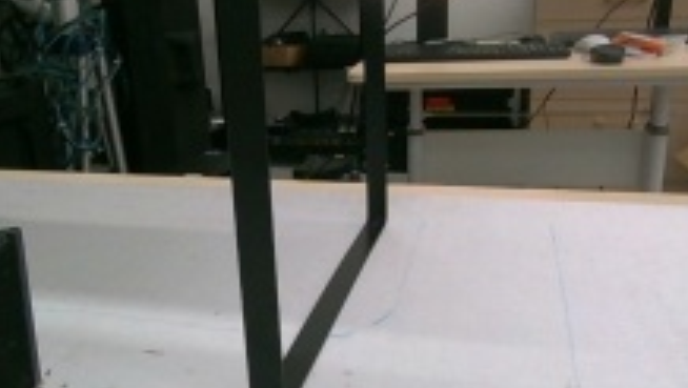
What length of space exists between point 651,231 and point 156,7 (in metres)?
2.29

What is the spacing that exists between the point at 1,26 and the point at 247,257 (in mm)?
2746

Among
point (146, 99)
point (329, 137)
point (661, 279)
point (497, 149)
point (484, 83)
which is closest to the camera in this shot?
point (661, 279)

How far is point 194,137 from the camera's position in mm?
2644

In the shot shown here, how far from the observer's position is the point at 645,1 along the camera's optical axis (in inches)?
87.35

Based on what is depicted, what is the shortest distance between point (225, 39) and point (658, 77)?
1.24m

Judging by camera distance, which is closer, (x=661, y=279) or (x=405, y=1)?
(x=661, y=279)

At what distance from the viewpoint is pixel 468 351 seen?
0.875ft

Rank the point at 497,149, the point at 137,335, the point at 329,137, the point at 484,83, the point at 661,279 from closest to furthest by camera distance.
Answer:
the point at 137,335, the point at 661,279, the point at 484,83, the point at 497,149, the point at 329,137

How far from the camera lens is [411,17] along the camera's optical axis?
10.227ft

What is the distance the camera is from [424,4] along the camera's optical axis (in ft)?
5.65

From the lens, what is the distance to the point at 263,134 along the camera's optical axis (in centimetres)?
19.8

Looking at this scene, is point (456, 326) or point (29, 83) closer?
point (456, 326)

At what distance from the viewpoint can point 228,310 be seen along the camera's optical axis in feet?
1.00

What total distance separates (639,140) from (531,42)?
1.268ft

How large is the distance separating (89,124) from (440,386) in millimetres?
2344

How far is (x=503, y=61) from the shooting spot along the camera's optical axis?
4.722 ft

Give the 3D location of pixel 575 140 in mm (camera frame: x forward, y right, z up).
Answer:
(1768, 581, 134)

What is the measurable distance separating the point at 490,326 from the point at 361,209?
16.4 cm

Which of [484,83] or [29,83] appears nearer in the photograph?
[484,83]

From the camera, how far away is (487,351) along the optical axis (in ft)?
0.87

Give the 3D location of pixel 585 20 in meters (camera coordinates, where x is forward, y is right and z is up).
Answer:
(2.325, 0.793, 0.573)

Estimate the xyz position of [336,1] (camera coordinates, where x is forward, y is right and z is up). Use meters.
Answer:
(3.289, -0.042, 0.915)
